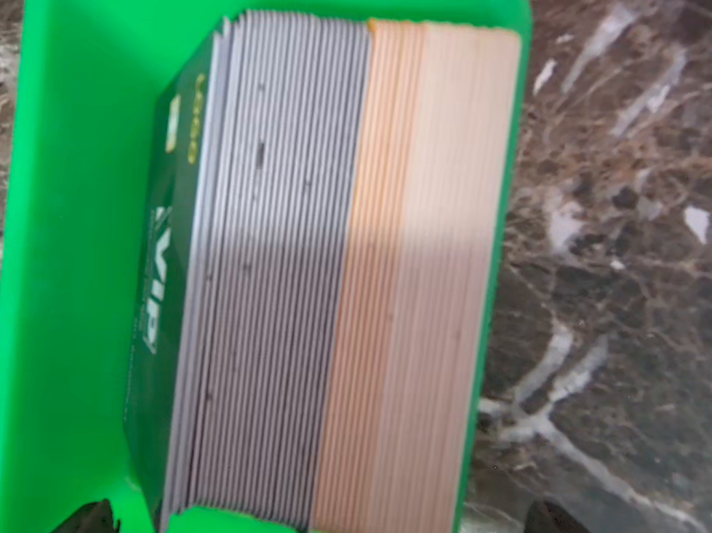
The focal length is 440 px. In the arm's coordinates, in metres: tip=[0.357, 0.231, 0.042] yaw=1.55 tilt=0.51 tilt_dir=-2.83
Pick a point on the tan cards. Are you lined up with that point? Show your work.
Tan cards: pixel (426, 278)
Spot straight below the gripper: (327, 473)
Offset right in the picture ≈ 0.023 m
Offset up in the picture ≈ 0.049 m
Picture right, in the arm's axes = (cos(yaw), sin(yaw)) = (cos(1.55), sin(1.55)) = (0.021, 1.000)
Picture up, in the arm's axes = (-sin(yaw), cos(yaw)) = (-1.000, 0.021)
Move = offset right · picture right + offset up · picture up = 0.023 · (0.021, 1.000) + 0.049 · (-1.000, 0.021) = (-0.049, 0.024) m
New position = tip + move = (0.357, 0.231) + (-0.049, 0.024) = (0.308, 0.255) m
Distance to move = √((-0.049)² + 0.024²) = 0.055 m
Lined up (within 0.02 m)? 0.055 ≥ 0.02, so no
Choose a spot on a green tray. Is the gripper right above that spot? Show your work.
Green tray: pixel (73, 211)
Spot straight below the gripper: (327, 473)
Offset right in the picture ≈ -0.051 m
Offset up in the picture ≈ 0.064 m
Picture right, in the arm's axes = (cos(yaw), sin(yaw)) = (cos(1.55), sin(1.55)) = (0.021, 1.000)
Picture up, in the arm's axes = (-sin(yaw), cos(yaw)) = (-1.000, 0.021)
Move = offset right · picture right + offset up · picture up = -0.051 · (0.021, 1.000) + 0.064 · (-1.000, 0.021) = (-0.065, -0.050) m
New position = tip + move = (0.357, 0.231) + (-0.065, -0.050) = (0.292, 0.181) m
Distance to move = √((-0.065)² + (-0.050)²) = 0.082 m
Lined up (within 0.02 m)? 0.082 ≥ 0.02, so no
